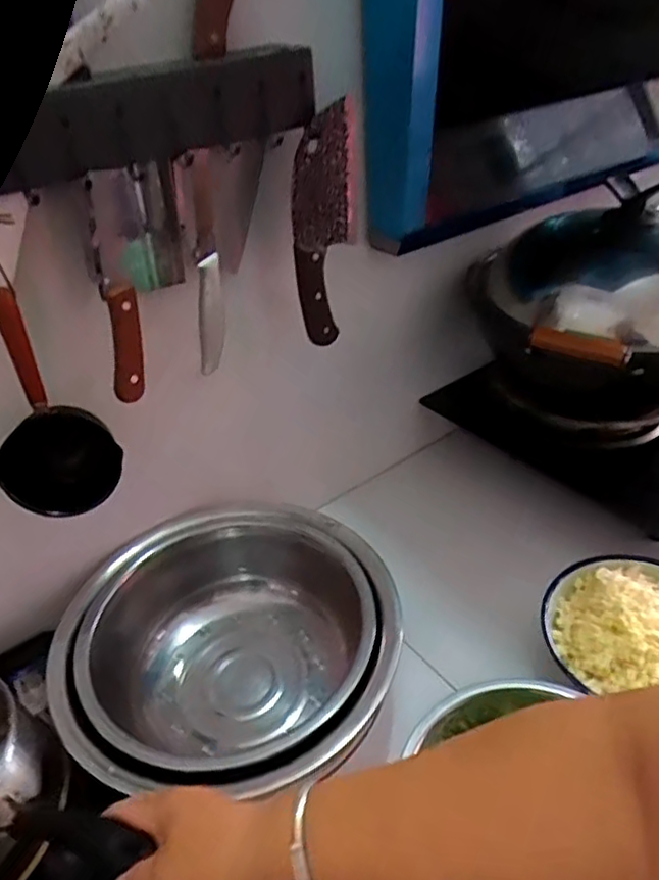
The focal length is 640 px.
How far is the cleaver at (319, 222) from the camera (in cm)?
63.3
